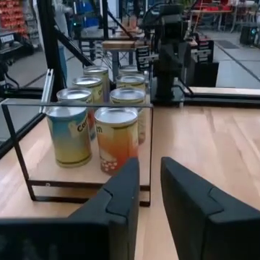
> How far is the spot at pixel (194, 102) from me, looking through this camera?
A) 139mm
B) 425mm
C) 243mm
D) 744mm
D
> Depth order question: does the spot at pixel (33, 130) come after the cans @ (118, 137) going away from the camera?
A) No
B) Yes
B
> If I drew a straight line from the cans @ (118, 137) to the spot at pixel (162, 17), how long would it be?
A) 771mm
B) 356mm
B
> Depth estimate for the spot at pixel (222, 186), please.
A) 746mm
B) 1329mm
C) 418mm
C
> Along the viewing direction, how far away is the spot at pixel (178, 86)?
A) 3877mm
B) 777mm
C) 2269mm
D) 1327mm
B
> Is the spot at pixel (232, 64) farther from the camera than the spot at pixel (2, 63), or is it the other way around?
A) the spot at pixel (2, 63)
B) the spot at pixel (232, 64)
B
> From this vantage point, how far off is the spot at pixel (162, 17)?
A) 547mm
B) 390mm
A
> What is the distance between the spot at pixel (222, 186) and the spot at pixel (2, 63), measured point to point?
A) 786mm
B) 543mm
A
